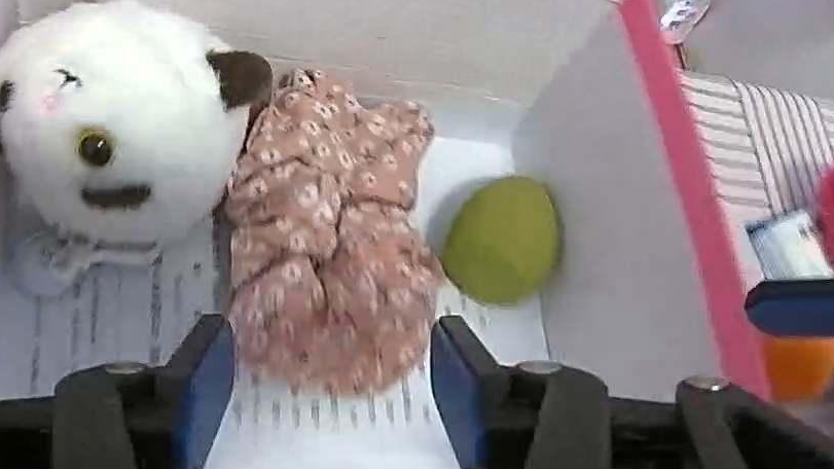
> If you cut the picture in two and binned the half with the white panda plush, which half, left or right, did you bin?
left
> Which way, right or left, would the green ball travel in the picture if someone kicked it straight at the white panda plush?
left
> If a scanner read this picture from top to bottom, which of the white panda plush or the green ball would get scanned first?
the white panda plush
